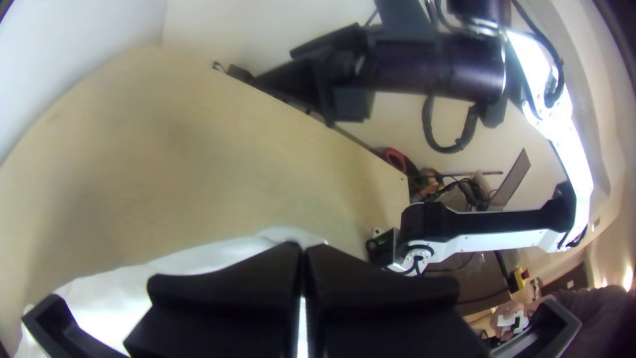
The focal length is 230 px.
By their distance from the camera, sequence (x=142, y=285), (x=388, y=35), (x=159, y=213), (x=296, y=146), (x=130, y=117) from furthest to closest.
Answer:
(x=296, y=146)
(x=130, y=117)
(x=159, y=213)
(x=142, y=285)
(x=388, y=35)

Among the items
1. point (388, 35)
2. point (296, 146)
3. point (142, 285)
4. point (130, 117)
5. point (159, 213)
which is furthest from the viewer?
point (296, 146)

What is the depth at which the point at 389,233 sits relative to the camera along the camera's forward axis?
336 millimetres

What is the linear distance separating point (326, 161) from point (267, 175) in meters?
0.131

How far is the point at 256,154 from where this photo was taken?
36.8 centimetres

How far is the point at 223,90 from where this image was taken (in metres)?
0.417

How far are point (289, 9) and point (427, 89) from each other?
1.473 m

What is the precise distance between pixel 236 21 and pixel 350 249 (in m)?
1.437

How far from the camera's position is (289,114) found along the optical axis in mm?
465

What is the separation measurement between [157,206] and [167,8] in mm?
802

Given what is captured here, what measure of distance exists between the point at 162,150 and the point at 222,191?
114 mm

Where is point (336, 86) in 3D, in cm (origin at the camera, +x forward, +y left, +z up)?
(14.8, -2.4, 6.7)

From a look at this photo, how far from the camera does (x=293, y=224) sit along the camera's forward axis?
1.076 ft

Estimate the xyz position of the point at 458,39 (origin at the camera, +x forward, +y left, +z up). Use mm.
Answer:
(116, -118, 108)

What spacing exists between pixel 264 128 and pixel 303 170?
0.353 ft

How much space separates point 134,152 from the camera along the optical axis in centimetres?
26.8

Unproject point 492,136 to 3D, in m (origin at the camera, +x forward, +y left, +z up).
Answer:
(1.471, -1.688, 0.412)

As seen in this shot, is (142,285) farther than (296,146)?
No

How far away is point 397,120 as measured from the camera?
1.751 metres

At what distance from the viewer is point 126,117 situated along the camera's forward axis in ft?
0.940

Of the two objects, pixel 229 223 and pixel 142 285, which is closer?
pixel 142 285

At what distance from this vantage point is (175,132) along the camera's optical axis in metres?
0.319
